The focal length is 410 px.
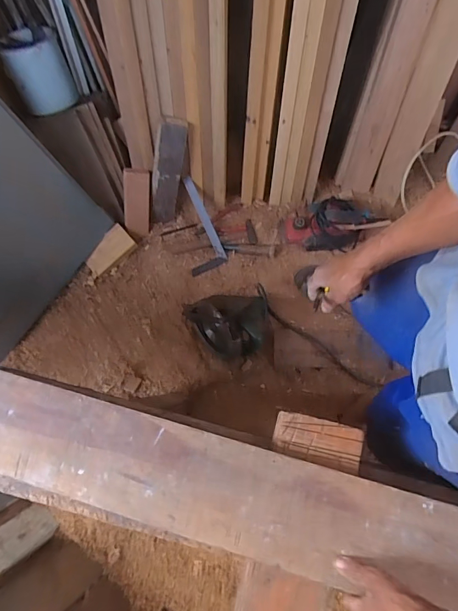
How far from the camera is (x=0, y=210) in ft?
3.663

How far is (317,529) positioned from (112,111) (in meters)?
1.270

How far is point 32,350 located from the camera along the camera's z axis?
125.2 cm

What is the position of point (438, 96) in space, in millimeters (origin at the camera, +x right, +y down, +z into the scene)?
(615, -612, 1210)

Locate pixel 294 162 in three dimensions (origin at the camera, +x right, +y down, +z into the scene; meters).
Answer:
(0.211, -0.462, 1.335)

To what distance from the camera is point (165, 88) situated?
3.489 feet

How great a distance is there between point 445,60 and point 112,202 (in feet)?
3.505

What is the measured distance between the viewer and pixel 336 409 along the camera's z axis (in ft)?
4.090

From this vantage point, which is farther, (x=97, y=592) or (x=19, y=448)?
(x=97, y=592)

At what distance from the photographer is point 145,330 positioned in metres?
1.318

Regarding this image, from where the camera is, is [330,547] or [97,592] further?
[97,592]

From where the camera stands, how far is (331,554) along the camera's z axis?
0.570 m

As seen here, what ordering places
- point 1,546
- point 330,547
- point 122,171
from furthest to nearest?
point 122,171 > point 1,546 > point 330,547

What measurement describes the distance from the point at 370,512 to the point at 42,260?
1.098 m

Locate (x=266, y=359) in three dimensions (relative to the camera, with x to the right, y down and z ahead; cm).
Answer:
(11.4, 16.7, 127.1)

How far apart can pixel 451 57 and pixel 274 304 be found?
86.6 cm

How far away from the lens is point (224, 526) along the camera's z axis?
592 mm

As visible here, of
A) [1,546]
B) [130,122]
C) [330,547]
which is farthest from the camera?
[130,122]

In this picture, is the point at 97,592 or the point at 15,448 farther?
the point at 97,592

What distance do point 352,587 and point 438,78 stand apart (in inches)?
51.49

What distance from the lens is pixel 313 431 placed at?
637mm

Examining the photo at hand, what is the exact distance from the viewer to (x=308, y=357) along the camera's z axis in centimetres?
127.5

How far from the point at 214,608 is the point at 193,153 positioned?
1.218 m
